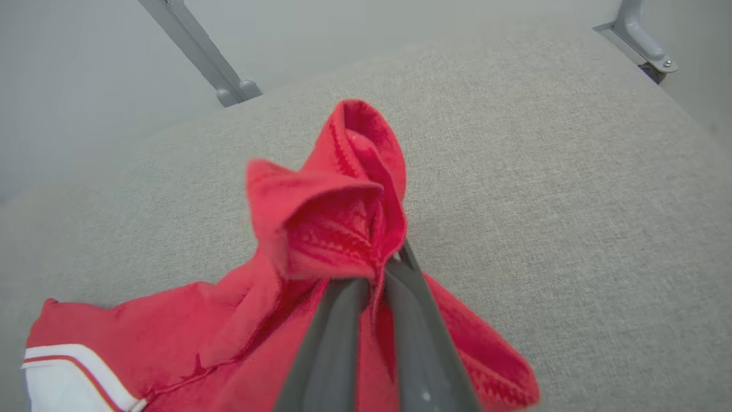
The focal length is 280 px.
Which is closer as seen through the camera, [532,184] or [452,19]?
[532,184]

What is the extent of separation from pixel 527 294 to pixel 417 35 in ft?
2.138

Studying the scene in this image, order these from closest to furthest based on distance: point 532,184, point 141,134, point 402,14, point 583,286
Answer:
point 583,286 < point 532,184 < point 402,14 < point 141,134

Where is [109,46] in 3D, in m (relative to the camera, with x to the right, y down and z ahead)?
(-0.561, -0.347, 0.587)

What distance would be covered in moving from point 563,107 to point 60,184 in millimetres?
693

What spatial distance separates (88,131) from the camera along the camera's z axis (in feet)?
2.460

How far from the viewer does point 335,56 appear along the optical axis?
0.672 meters

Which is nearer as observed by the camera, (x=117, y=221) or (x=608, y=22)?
(x=117, y=221)

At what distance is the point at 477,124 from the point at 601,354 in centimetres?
19.1

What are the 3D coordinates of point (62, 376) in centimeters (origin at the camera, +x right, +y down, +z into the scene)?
(-23.9, 13.5, 20.5)

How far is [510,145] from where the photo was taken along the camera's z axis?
0.776 feet

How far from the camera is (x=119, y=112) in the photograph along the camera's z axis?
0.718 metres

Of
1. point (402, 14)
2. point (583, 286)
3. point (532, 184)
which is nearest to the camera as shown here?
point (583, 286)

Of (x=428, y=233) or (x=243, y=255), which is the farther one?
(x=243, y=255)

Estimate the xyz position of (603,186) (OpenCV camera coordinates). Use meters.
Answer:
(0.172, -0.014, 0.200)

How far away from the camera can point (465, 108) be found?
0.889 feet

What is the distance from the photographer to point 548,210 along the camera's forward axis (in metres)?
0.201

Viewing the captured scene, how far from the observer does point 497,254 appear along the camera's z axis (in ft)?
0.638

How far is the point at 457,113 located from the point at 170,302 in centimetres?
30.0

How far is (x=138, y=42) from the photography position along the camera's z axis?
0.589m

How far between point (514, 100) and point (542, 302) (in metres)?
0.183

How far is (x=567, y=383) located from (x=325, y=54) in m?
0.717

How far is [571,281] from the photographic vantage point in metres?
0.175
